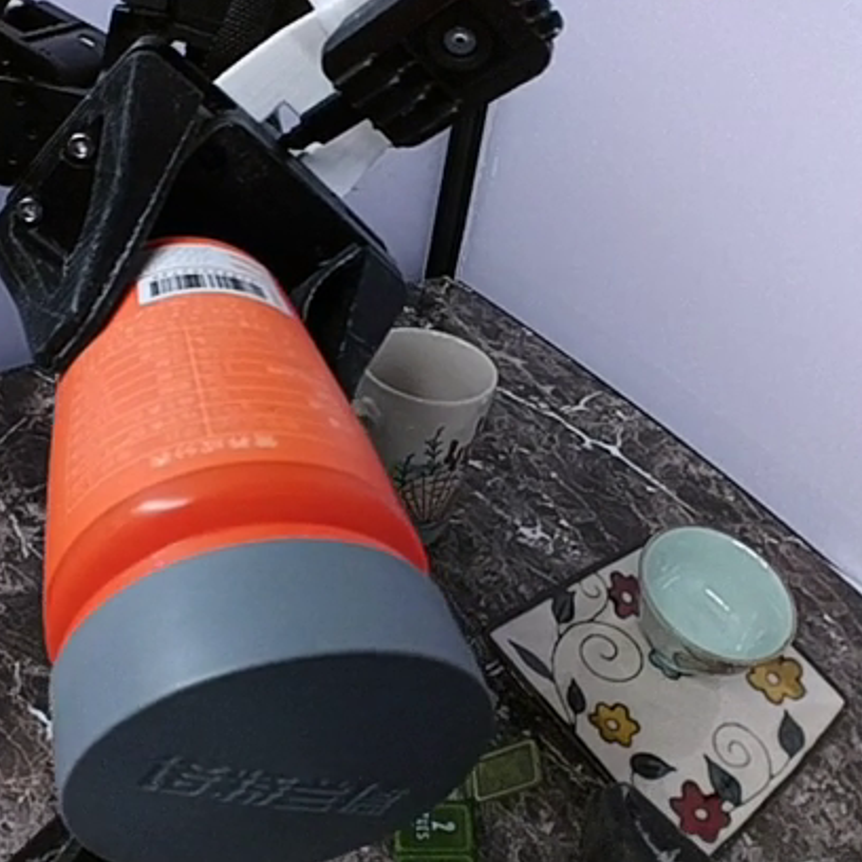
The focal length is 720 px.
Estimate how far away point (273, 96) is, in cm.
17.9
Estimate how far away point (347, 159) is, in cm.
19.4
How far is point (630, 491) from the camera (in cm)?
61.3
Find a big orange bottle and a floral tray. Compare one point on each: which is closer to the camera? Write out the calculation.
Big orange bottle: at (271, 696), depth: about 6.5 cm
Floral tray: at (706, 744), depth: about 40.4 cm
Comparison: 6.5 < 40.4
Closer to the camera: big orange bottle
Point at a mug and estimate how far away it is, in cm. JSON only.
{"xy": [398, 404], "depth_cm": 43.6}
